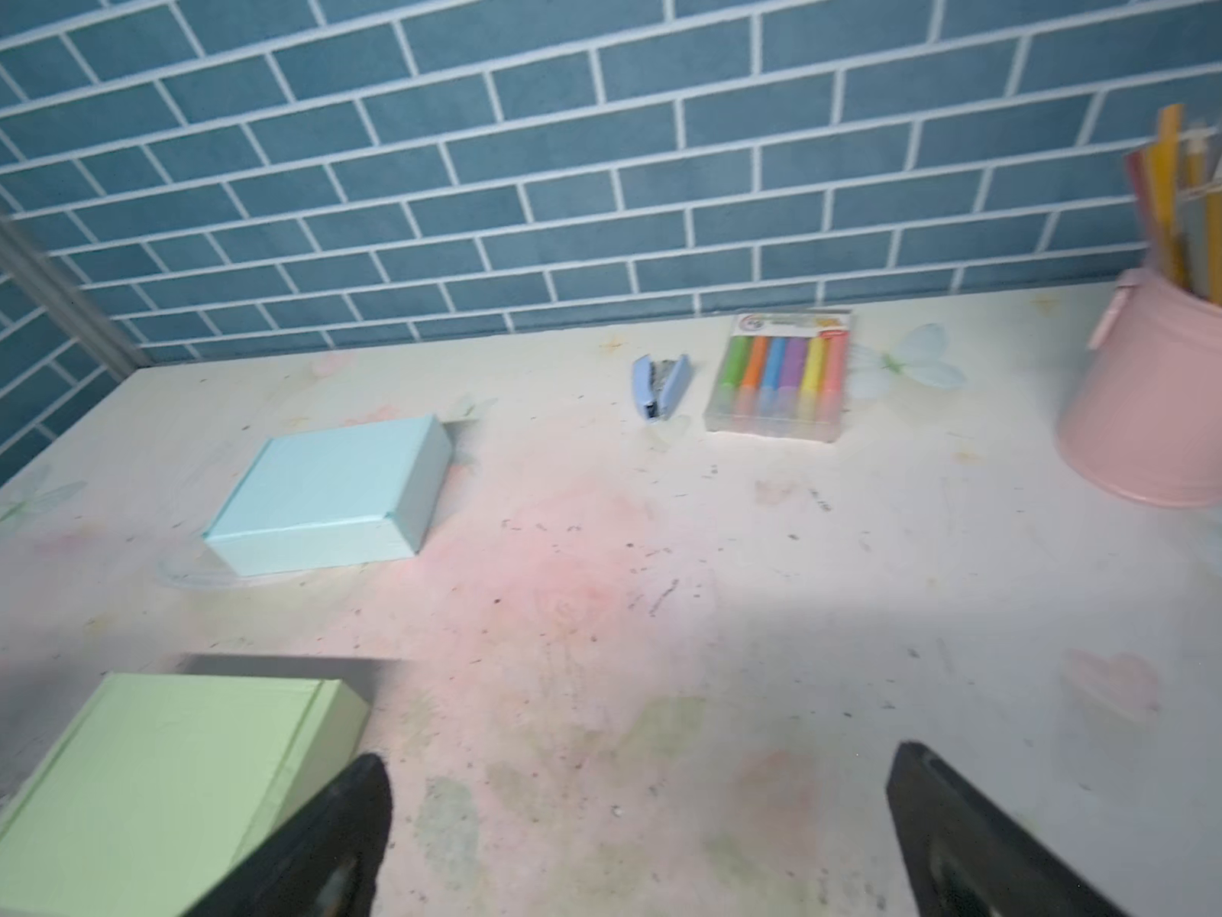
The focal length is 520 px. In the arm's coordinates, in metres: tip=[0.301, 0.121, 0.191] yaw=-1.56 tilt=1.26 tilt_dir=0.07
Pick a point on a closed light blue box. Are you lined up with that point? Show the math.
Closed light blue box: pixel (331, 491)
Spot straight below the gripper: below the image
Offset right in the image ≈ -0.248 m
Offset up in the image ≈ 0.237 m
Image right, in the arm's axes = (cos(yaw), sin(yaw)) = (cos(-1.56), sin(-1.56)) = (0.011, -1.000)
Image up, in the arm's axes = (-sin(yaw), cos(yaw)) = (1.000, 0.011)
Move = offset right × image right + offset up × image up = -0.248 × (0.011, -1.000) + 0.237 × (1.000, 0.011) = (0.234, 0.251) m
Target = tip + move = (0.301, 0.121) + (0.234, 0.251) = (0.535, 0.372) m
Distance to move = √(0.234² + 0.251²) = 0.343 m
Lined up (within 0.02 m)? 0.343 ≥ 0.02, so no
